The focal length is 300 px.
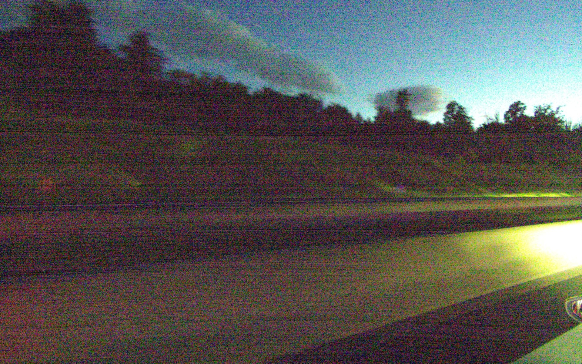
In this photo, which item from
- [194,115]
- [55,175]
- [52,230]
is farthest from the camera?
[194,115]

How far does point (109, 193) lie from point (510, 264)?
21.5 meters

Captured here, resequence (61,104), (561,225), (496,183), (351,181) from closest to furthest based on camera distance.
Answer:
(561,225) → (351,181) → (61,104) → (496,183)

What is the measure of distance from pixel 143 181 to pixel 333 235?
20.9 meters

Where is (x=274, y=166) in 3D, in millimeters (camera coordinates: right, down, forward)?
(-1885, -1795, 30653)

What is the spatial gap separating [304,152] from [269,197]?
13847 mm

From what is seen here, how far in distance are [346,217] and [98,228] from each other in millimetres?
3757

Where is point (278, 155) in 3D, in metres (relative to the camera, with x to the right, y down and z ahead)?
(-1.64, -3.04, 32.92)

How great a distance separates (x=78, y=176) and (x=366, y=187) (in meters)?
25.4

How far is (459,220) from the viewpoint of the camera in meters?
6.61

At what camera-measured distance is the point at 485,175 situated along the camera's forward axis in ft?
171

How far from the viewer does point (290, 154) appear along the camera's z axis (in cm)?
3417

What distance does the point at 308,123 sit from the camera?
75.7 metres

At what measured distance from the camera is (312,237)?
440cm

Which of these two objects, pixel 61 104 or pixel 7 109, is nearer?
pixel 7 109

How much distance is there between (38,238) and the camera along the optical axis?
3.18 m

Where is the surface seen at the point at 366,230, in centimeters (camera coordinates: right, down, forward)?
(124, 75, 506)

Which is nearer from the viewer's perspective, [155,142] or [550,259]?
[550,259]

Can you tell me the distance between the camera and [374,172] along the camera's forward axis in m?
37.5

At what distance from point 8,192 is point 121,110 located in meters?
34.9

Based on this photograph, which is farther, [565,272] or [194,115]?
[194,115]

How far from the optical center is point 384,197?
88.2 feet

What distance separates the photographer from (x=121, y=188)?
67.3 ft
